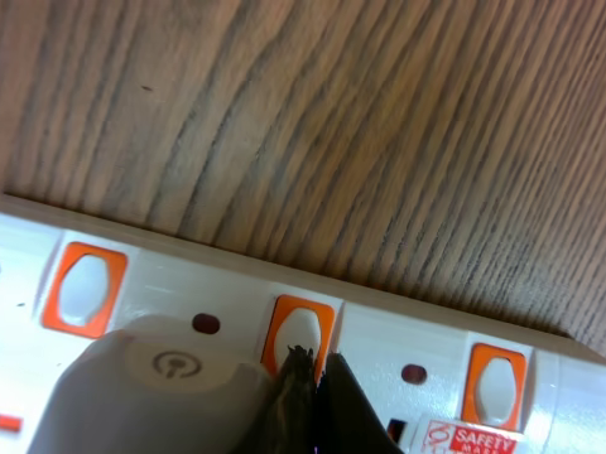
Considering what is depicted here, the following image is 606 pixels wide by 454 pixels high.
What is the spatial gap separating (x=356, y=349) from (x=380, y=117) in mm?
68

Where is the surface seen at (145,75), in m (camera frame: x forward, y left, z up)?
(0.121, 0.046, 0.044)

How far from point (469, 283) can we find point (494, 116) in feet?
0.17

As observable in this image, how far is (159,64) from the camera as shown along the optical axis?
121 mm

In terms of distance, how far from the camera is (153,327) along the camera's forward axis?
10.7 cm

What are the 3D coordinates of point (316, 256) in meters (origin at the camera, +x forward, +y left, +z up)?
(0.128, -0.004, -0.009)

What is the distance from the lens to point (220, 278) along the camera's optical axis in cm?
10.9

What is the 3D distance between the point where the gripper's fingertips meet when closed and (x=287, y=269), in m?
0.04

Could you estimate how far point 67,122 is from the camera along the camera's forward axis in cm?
12.4

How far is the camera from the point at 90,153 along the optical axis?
0.12 m

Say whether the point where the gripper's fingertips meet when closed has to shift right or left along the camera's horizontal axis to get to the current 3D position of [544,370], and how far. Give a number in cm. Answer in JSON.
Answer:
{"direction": "right", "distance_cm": 6.3}

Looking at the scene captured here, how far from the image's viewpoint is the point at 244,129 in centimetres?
12.3

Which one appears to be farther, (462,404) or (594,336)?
(594,336)

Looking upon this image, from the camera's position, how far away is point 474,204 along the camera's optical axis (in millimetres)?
125

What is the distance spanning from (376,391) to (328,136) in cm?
7.4

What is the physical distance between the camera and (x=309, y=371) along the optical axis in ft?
0.27

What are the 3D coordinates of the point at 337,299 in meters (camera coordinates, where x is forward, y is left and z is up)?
(0.110, -0.009, -0.019)

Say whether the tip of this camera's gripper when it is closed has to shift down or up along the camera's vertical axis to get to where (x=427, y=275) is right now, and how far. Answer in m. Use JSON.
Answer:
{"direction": "up", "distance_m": 0.019}

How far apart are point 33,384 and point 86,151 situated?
0.214ft

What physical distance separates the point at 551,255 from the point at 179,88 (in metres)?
0.13

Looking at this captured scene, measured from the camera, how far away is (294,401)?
2.71 inches

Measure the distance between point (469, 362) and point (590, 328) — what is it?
0.06 m

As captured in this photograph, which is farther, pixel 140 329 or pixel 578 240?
pixel 578 240

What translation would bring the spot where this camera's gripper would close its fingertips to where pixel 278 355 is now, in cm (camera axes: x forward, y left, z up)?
(1.4, 1.1, 0.0)
